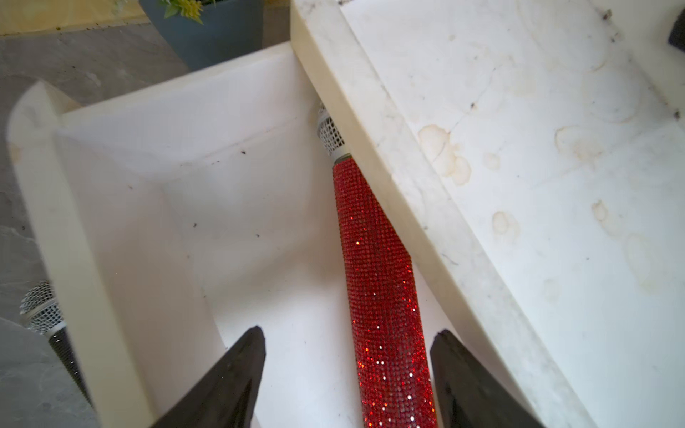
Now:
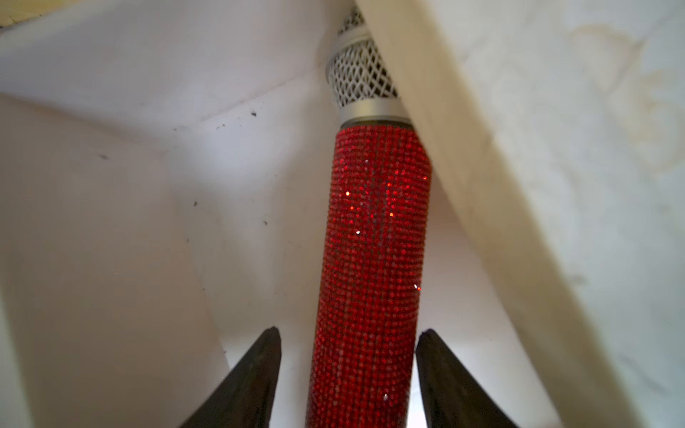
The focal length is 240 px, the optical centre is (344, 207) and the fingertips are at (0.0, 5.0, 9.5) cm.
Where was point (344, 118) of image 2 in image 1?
[337, 156]
